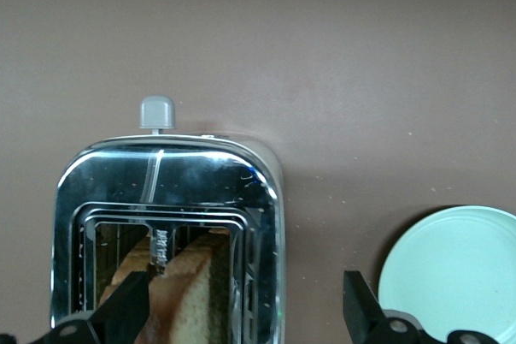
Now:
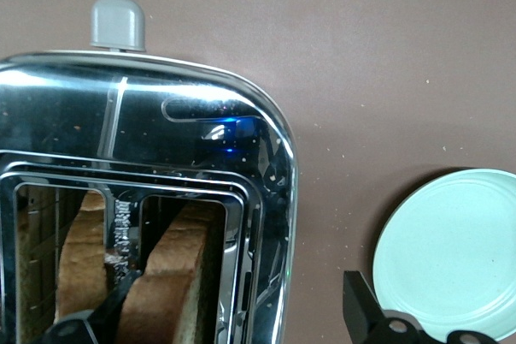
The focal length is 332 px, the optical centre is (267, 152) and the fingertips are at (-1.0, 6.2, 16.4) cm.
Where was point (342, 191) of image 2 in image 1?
[345, 232]
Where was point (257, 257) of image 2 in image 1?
[256, 267]
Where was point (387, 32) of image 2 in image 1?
[369, 97]
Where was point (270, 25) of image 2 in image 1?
[273, 100]
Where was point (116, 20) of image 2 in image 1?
[156, 111]
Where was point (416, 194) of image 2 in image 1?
[412, 231]
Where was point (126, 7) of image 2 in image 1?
[162, 101]
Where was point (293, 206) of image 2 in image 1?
[280, 231]
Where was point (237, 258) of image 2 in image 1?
[240, 269]
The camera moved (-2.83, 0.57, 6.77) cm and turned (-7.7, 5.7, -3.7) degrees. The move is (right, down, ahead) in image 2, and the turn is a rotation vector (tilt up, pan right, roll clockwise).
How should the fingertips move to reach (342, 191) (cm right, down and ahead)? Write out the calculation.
Same point in image 1: (345, 232)
Lens distortion: small
With the camera's turn undone = (345, 232) rotated by (7.7, -5.7, 3.7) degrees = (306, 189)
Parallax in x = 306 − 342 = -36 px
Pixels from centre = 306 − 267 = 39 px
Depth = (focal length × move right − pixels from centre × move ahead) ÷ parallax = (332 × (-2.83) − 39 × 6.77) ÷ (-36) = (-939.56 − 264.03) ÷ (-36) = -1203.59 ÷ (-36) = 33.4 cm
Right of the camera = (x − centre x) × depth ÷ focal length = (342 − 267) × 33.4 ÷ 332 = 7.5 cm
Down from the camera = (y − centre y) × depth ÷ focal length = (191 − 152) × 33.4 ÷ 332 = 3.9 cm
Offset = (right, down, depth) − fingertips = (7.5, 3.9, 33.4) − (-1.0, 6.2, 16.4) = (8.5, -2.3, 17.0) cm
Between the fingers? no
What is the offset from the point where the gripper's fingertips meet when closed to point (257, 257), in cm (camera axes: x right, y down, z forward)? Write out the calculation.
Same point in image 1: (256, 267)
Lens distortion: small
With the camera's turn undone = (256, 267) rotated by (7.7, -5.7, 3.7) degrees = (218, 218)
Parallax in x = 218 − 257 = -39 px
Pixels from centre = 218 − 267 = -49 px
Depth = (focal length × move right − pixels from centre × move ahead) ÷ parallax = (332 × (-2.83) − (-49) × 6.77) ÷ (-39) = (-939.56 − (-331.73)) ÷ (-39) = -607.83 ÷ (-39) = 15.6 cm
Right of the camera = (x − centre x) × depth ÷ focal length = (257 − 267) × 15.6 ÷ 332 = -0.5 cm
Down from the camera = (y − centre y) × depth ÷ focal length = (257 − 152) × 15.6 ÷ 332 = 4.9 cm
Offset = (right, down, depth) − fingertips = (-0.5, 4.9, 15.6) − (-1.0, 6.2, 16.4) = (0.5, -1.3, -0.8) cm
Between the fingers? maybe
